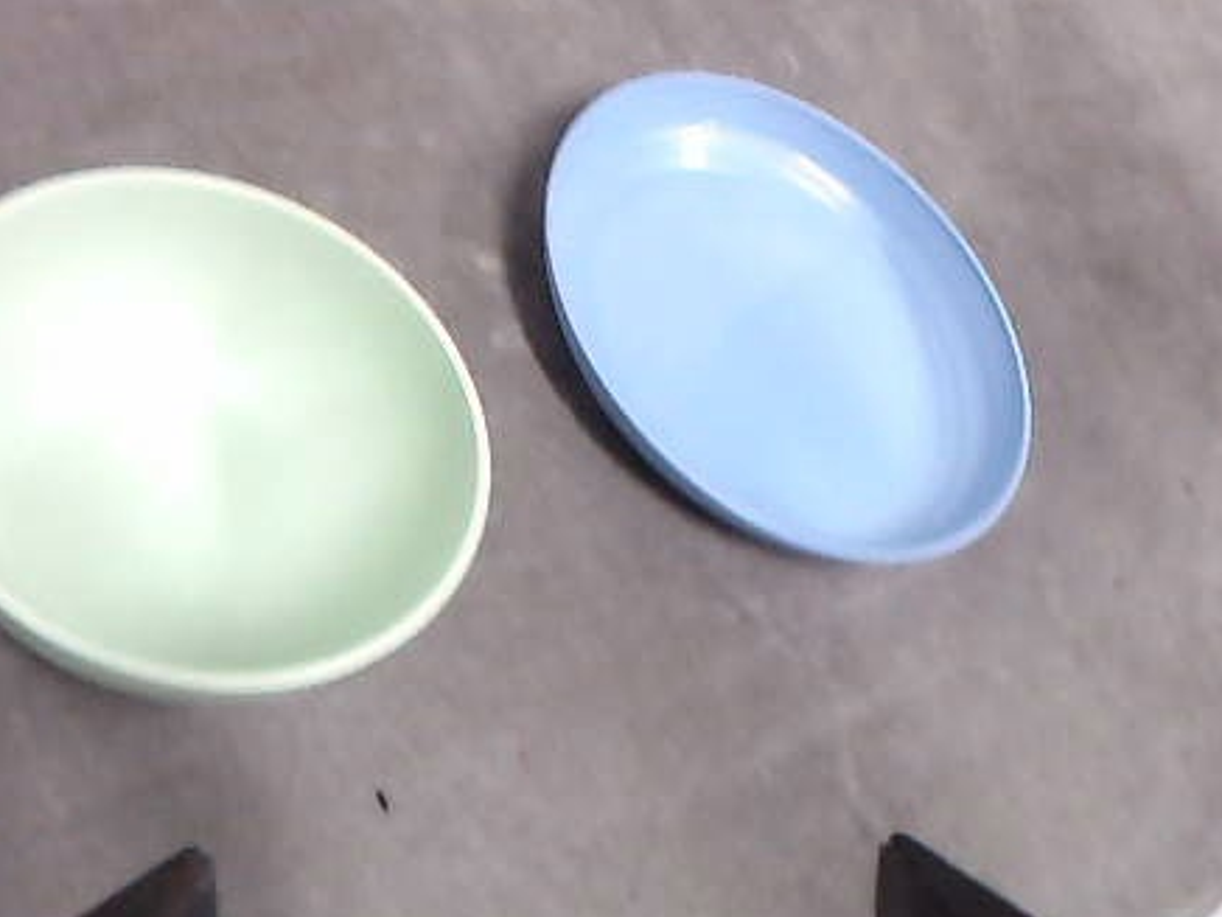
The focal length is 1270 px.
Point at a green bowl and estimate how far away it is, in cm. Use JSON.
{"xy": [183, 424], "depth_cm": 34.6}
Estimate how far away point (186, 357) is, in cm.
34.8
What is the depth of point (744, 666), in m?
0.403
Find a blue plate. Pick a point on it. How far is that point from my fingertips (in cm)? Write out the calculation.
Where the fingertips would meet: pixel (561, 879), depth ≈ 12.3 cm
Blue plate: pixel (788, 326), depth ≈ 47.6 cm
Forward = object depth - fingertip depth = 47.6 - 12.3 = 35.3 cm
Right of the fingertips ≈ 8.8 cm
Down from the fingertips ≈ -12.2 cm
Straight-line distance = √(forward² + right² + down²) = √(35.3² + 8.8² + (-12.2)²) = 38.4 cm
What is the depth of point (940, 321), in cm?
50.4
